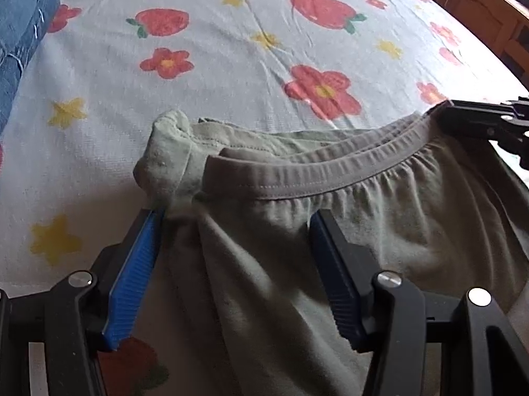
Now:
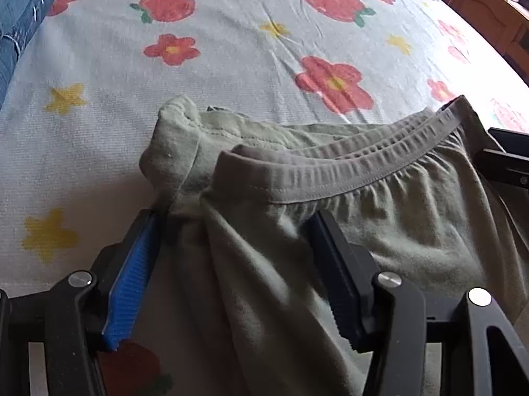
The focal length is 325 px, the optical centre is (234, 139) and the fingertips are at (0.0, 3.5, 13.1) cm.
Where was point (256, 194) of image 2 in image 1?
[242, 193]
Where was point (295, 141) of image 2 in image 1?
[283, 148]
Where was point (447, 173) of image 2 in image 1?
[432, 174]
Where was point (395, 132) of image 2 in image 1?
[381, 137]
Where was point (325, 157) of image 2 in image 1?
[312, 162]
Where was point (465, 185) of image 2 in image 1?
[452, 185]
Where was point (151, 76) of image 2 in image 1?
[147, 89]
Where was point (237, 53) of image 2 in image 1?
[229, 64]
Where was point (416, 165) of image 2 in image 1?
[404, 165]
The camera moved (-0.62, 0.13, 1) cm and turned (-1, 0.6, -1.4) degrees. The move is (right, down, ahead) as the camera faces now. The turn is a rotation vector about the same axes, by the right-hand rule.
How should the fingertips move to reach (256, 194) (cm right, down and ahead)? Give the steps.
Match in image 1: (242, 193)
Lens distortion: small
Without the rotation = (242, 193) rotated by (1, -0.6, 1.4) degrees = (237, 187)
Shift in x = 237 − 256 = -19 px
Pixels from centre = 237 − 234 = 3 px
Depth = (focal length × move right − pixels from centre × move ahead) / shift = (325 × (-0.62) − 3 × 1) / (-19) = (-201.5 − 3) / (-19) = -204.5 / (-19) = 10.8 cm
Right of the camera = (x − centre x) × depth / focal length = (256 − 234) × 10.8 / 325 = 0.7 cm
Down from the camera = (y − centre y) × depth / focal length = (194 − 139) × 10.8 / 325 = 1.8 cm
From the fingertips = (right, down, depth) − fingertips = (0.7, 1.8, 10.8) − (0.0, 3.5, 13.1) = (0.7, -1.7, -2.3) cm
Is that point where the fingertips would close? no
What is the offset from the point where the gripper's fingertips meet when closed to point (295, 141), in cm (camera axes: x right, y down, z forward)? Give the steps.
Match in image 1: (283, 148)
Lens distortion: small
Without the rotation = (283, 148) rotated by (1, -0.6, 1.4) degrees = (279, 143)
Shift in x = 279 − 295 = -16 px
Pixels from centre = 279 − 234 = 45 px
Depth = (focal length × move right − pixels from centre × move ahead) / shift = (325 × (-0.62) − 45 × 1) / (-16) = (-201.5 − 45) / (-16) = -246.5 / (-16) = 15.4 cm
Right of the camera = (x − centre x) × depth / focal length = (295 − 234) × 15.4 / 325 = 2.9 cm
Down from the camera = (y − centre y) × depth / focal length = (141 − 139) × 15.4 / 325 = 0.1 cm
From the fingertips = (right, down, depth) − fingertips = (2.9, 0.1, 15.4) − (0.0, 3.5, 13.1) = (2.9, -3.4, 2.3) cm
Is that point where the fingertips would close? no
